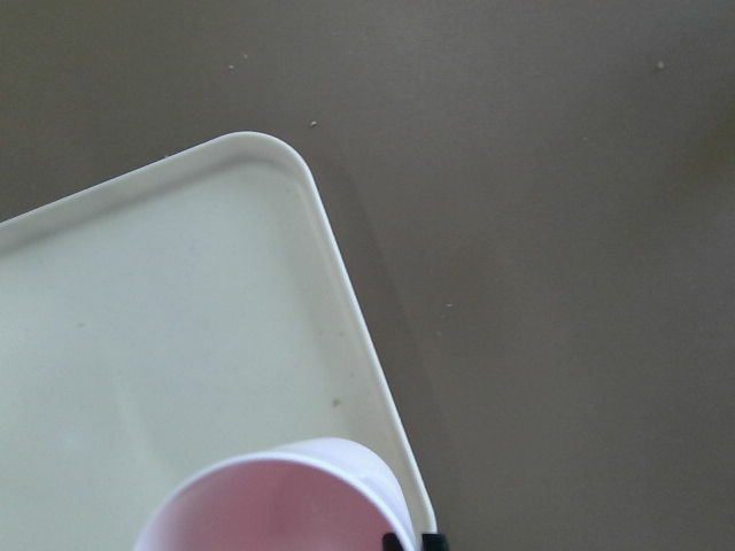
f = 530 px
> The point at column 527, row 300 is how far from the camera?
~9.4 inches
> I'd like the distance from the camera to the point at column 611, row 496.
~8.9 inches
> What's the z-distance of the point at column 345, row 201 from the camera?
~10.0 inches
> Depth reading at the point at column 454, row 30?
~10.1 inches
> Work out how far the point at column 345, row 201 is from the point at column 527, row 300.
~3.8 inches
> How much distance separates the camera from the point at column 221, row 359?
~9.9 inches
